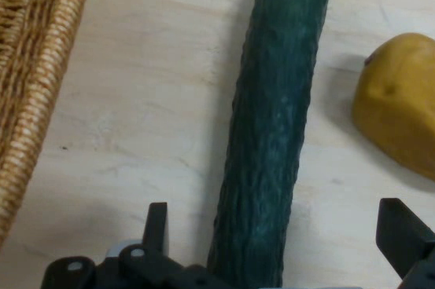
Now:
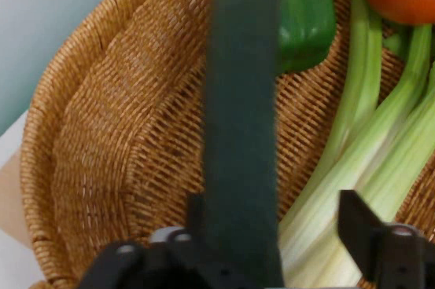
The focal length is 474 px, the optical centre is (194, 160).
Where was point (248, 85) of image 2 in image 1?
out of view
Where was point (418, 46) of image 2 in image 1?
out of view
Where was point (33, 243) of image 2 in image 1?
out of view
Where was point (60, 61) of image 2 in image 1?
out of view
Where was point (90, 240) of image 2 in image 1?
out of view
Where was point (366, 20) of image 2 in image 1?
out of view
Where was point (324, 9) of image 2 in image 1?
out of view
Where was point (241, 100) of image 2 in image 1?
out of view
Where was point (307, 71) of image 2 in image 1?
out of view
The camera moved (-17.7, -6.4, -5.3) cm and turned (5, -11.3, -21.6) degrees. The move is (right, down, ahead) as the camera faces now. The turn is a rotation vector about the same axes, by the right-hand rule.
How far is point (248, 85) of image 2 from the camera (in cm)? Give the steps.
Match in image 1: out of view, so can't triangulate
Depth by eye ≈ 18.6 cm
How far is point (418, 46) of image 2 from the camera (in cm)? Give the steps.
Match in image 1: out of view, so can't triangulate
Depth by eye ≈ 33.3 cm
